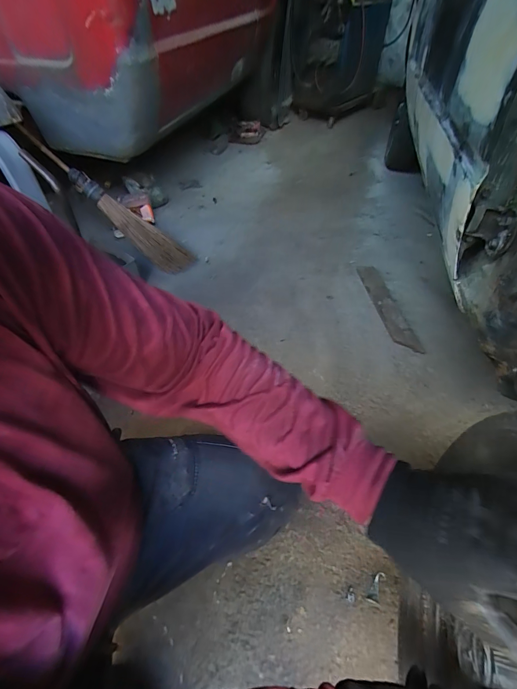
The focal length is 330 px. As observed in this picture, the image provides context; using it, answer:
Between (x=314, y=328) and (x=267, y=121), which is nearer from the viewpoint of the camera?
(x=314, y=328)

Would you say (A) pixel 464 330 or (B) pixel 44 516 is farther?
(A) pixel 464 330

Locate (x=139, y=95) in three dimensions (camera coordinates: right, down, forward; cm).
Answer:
(-32.6, -68.2, 90.7)

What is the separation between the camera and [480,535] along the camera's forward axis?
0.780 ft

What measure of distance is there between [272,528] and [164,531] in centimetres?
19.7

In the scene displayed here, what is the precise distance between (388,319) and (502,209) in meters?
0.680

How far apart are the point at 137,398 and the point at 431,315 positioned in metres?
1.183

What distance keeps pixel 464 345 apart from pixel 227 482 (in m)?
0.993

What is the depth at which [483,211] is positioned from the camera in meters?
0.543

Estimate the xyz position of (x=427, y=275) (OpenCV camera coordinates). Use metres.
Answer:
(0.739, -0.303, 1.449)

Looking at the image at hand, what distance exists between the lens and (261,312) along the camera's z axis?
1.241m

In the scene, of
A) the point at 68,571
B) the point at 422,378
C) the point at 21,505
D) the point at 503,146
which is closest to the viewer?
the point at 21,505

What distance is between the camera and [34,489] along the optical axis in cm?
24.1

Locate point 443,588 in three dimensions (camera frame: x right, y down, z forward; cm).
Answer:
(14.4, 19.0, 25.8)

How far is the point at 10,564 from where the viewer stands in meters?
0.243

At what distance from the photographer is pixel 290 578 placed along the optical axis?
722mm

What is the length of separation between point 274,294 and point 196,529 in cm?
94.6

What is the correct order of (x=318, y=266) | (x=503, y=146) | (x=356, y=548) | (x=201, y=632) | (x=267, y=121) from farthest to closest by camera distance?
(x=267, y=121) → (x=318, y=266) → (x=356, y=548) → (x=201, y=632) → (x=503, y=146)

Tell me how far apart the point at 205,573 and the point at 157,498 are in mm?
375

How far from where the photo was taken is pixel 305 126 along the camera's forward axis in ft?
7.344

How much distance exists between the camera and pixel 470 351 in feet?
3.666

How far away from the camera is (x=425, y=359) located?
1116 millimetres

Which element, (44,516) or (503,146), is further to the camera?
(503,146)
